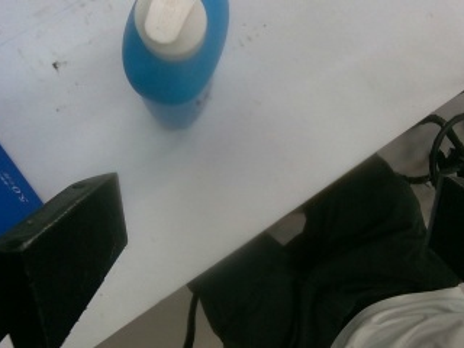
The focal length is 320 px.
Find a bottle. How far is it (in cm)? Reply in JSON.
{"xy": [176, 55], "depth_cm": 14.7}
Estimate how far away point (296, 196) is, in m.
0.360
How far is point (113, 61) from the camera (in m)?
0.314
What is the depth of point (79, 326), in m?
0.329
